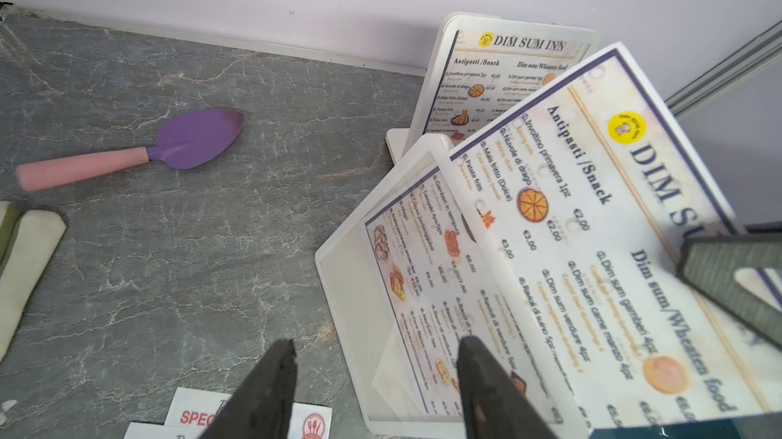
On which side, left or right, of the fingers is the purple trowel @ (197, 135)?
left

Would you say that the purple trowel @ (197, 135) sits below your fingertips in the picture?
no

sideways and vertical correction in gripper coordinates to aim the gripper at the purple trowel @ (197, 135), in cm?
left: 21.1; down: 4.0

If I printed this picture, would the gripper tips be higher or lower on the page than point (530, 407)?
higher

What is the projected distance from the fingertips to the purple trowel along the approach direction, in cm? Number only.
30.3

